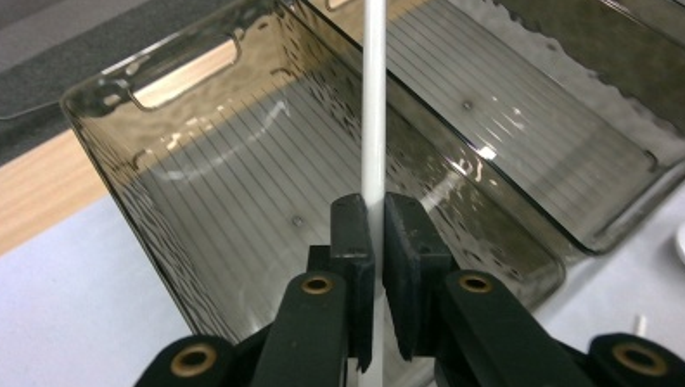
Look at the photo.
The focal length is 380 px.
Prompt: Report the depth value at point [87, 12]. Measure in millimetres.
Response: ~1341mm

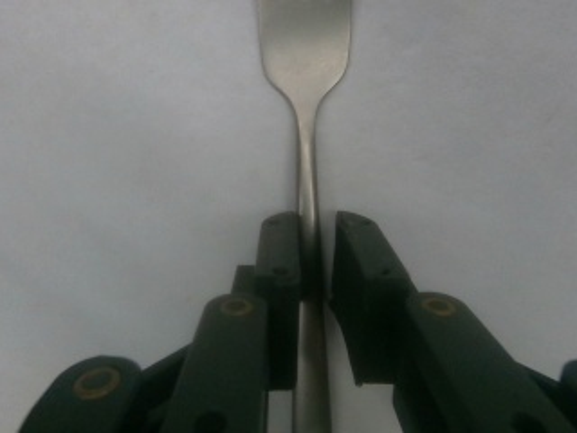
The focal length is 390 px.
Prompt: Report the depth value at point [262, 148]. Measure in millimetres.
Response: ~108mm

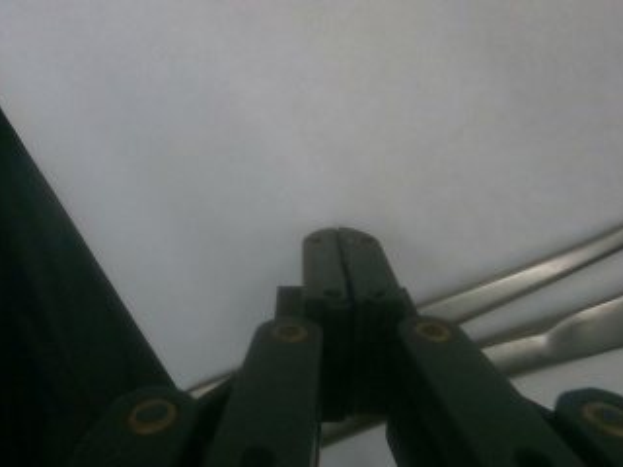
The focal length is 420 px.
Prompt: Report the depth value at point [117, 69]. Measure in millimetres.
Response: ~117mm

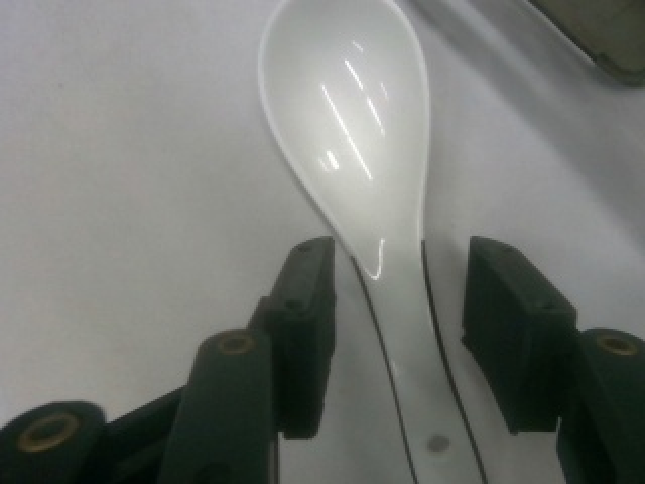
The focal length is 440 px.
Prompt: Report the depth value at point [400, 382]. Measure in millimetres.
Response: ~97mm

